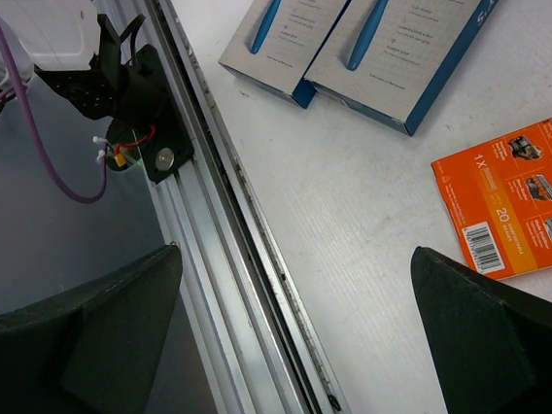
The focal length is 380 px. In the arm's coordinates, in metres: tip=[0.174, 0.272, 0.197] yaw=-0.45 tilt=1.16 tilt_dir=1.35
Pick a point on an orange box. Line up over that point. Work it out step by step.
Orange box: pixel (526, 193)
Where the gripper would land: (401, 272)
Gap right in the image ~ 0.096 m
Gap up in the image ~ 0.050 m
Image right, in the arm's axes = (cos(yaw), sin(yaw)) = (cos(-0.45), sin(-0.45)) = (0.900, -0.435)
Image up, in the arm's axes = (-sin(yaw), cos(yaw)) = (0.435, 0.900)
Move = gap right * image right + gap up * image up = 0.096 * (0.900, -0.435) + 0.050 * (0.435, 0.900) = (0.108, 0.003) m
New position = tip + move = (0.174, 0.272) + (0.108, 0.003) = (0.282, 0.275) m
Distance to move = sqrt(0.108**2 + 0.003**2) = 0.108 m
Lined up before the move (within 0.02 m)? 0.108 >= 0.02, so no
